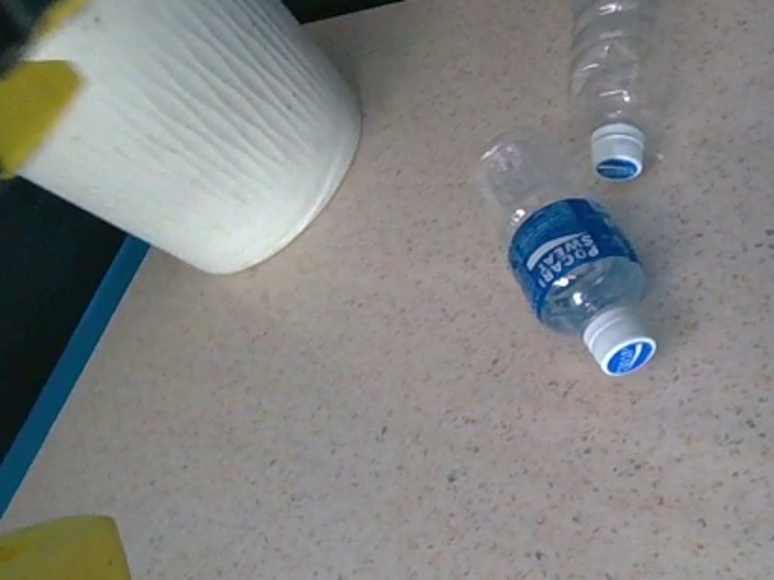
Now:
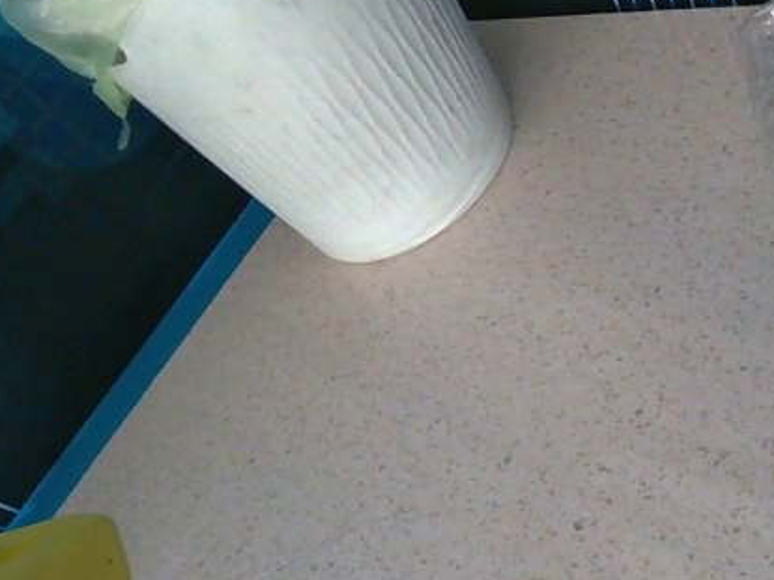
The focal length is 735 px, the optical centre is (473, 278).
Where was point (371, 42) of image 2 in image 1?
[189, 53]
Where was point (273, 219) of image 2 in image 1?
[149, 247]
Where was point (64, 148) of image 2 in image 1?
out of view
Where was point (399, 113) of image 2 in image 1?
[235, 118]
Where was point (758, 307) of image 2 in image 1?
hidden
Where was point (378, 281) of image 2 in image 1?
[253, 287]
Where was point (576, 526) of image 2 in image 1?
[450, 479]
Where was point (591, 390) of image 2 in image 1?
[452, 349]
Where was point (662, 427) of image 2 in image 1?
[516, 371]
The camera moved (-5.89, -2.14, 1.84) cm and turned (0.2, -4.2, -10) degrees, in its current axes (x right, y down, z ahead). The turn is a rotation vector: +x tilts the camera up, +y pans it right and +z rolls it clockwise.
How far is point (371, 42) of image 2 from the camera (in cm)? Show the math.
Match in image 1: (189, 53)
Lens distortion: small
Without the rotation = (189, 53) rotated by (-0.2, 4.2, 10) degrees = (291, 21)
Parallax in x = 291 − 371 = -80 px
Pixels from centre = 291 − 473 = -182 px
Depth = (focal length × move right − pixels from centre × move ahead) / parallax = (735 × (-5.89) − (-182) × 1.84) / (-80) = (-4329.15 − (-334.88)) / (-80) = -3994.27 / (-80) = 49.9 cm
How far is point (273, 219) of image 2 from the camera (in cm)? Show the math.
Match in image 1: (149, 247)
Lens distortion: small
Without the rotation = (149, 247) rotated by (-0.2, 4.2, 10) degrees = (221, 201)
Parallax in x = 221 − 273 = -52 px
Pixels from centre = 221 − 473 = -252 px
Depth = (focal length × move right − pixels from centre × move ahead) / parallax = (735 × (-5.89) − (-252) × 1.84) / (-52) = (-4329.15 − (-463.68)) / (-52) = -3865.47 / (-52) = 74.3 cm
